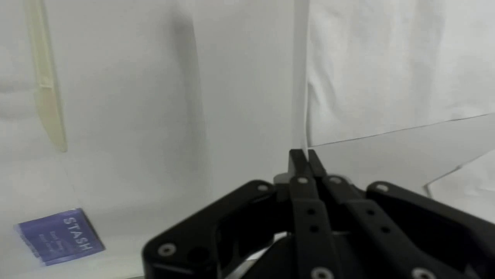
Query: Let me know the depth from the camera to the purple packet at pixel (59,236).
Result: 33.6 cm.
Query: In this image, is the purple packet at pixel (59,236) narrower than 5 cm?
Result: No.
